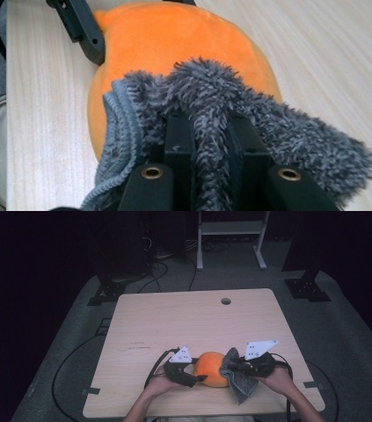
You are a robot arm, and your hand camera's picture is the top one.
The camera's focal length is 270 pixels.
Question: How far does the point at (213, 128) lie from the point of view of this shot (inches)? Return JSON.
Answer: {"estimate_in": 3.3}

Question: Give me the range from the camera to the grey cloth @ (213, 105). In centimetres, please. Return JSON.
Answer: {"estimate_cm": 9.0}

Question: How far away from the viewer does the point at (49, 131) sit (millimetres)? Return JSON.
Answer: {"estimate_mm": 214}

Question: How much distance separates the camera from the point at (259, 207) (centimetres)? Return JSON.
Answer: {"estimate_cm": 7.0}

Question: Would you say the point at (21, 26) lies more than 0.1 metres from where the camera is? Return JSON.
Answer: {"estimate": true}

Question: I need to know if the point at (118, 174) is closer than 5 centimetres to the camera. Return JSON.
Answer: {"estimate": false}

